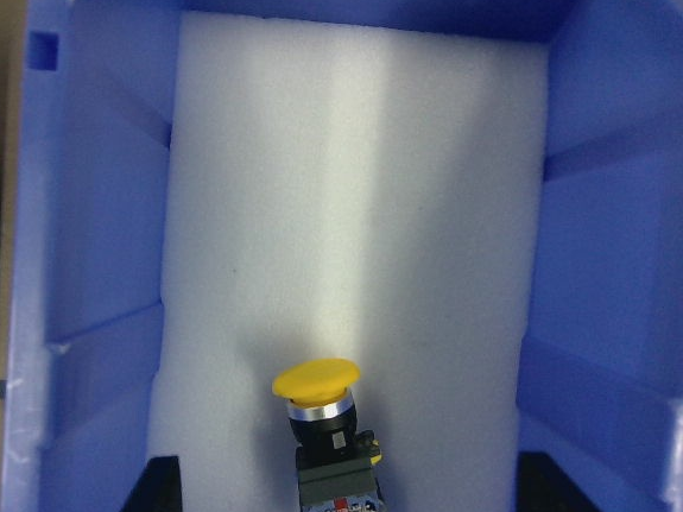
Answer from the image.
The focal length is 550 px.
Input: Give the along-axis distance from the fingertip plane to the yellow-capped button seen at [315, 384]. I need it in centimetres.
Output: 7
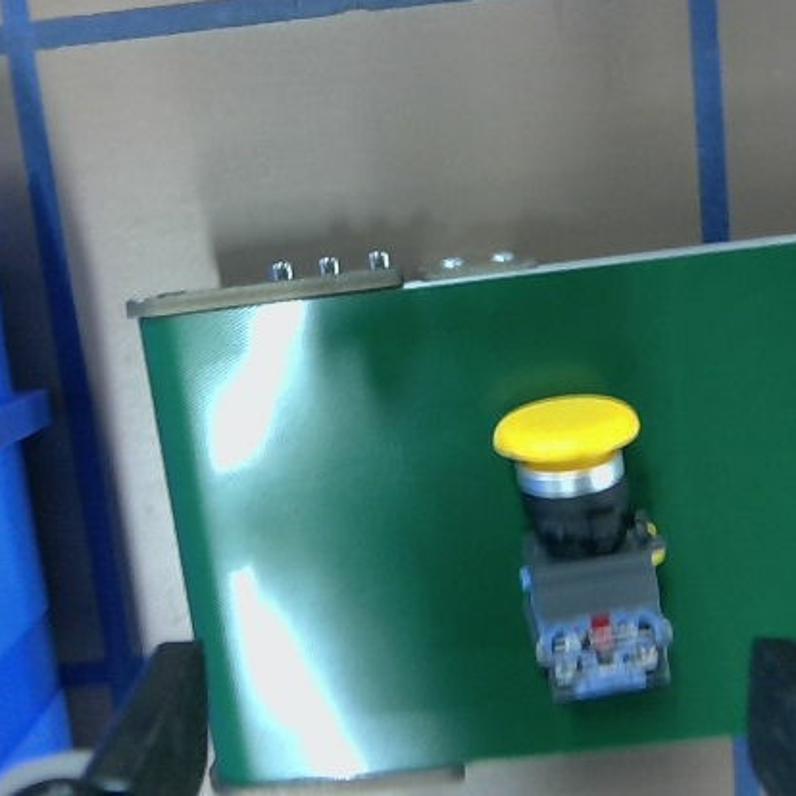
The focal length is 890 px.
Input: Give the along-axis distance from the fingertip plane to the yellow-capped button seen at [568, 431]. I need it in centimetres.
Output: 9
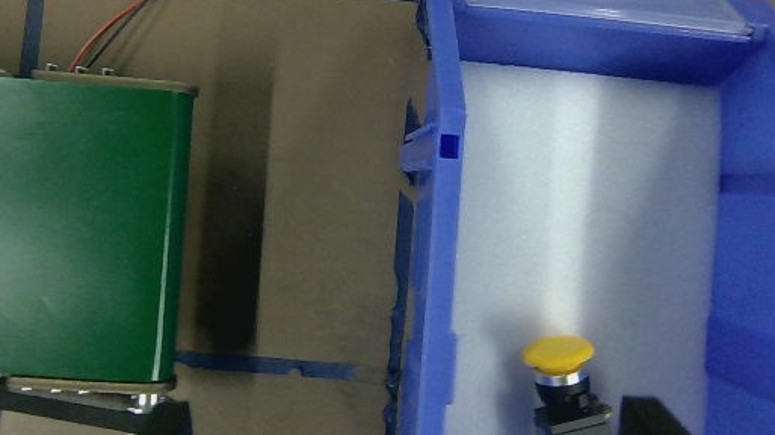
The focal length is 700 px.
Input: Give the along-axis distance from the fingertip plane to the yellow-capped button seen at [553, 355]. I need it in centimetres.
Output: 22
